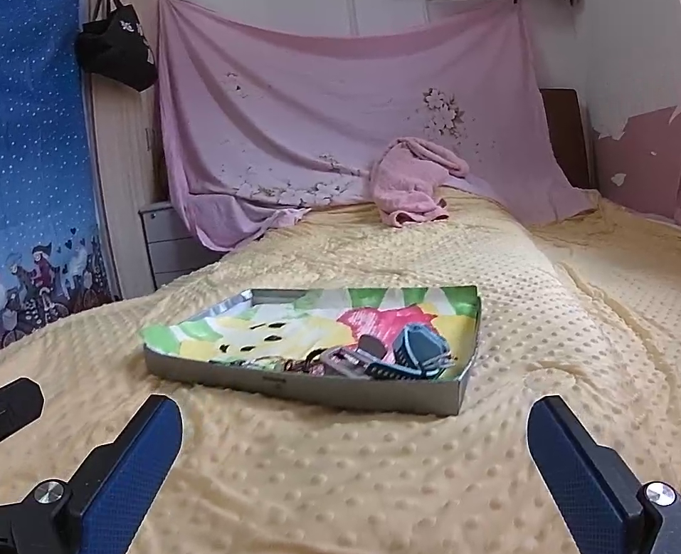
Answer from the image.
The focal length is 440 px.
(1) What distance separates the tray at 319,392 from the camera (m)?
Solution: 0.37 metres
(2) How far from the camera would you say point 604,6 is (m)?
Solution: 1.27 metres
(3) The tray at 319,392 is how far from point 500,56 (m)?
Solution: 1.85 metres
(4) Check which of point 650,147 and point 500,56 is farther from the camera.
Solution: Point 500,56
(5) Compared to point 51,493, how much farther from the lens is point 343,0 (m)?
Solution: 1.69 metres
